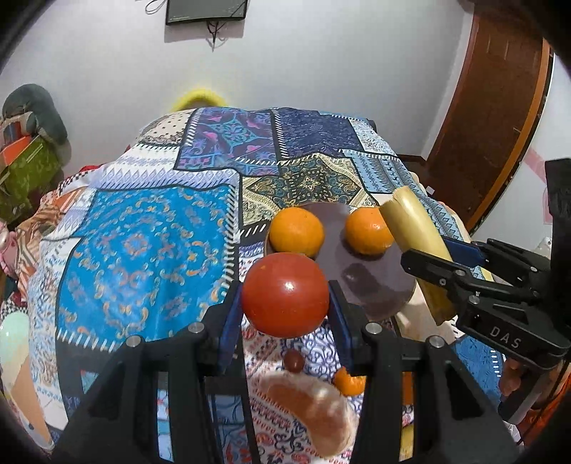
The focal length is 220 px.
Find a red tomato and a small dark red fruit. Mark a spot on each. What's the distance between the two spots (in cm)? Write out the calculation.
Red tomato: at (286, 294), depth: about 9.3 cm
Small dark red fruit: at (293, 361), depth: about 16.5 cm
Gap across the image: about 8.5 cm
Depth gap = 16.5 - 9.3 = 7.2 cm
Distance = sqrt(gap across the image^2 + depth gap^2) = sqrt(8.5^2 + 7.2^2) = 11.1 cm
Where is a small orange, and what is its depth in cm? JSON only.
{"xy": [350, 382], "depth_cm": 15.1}
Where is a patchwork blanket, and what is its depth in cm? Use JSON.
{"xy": [143, 232], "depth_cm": 22.5}
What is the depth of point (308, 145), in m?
0.44
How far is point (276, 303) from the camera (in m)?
0.09
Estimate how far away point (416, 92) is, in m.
1.31
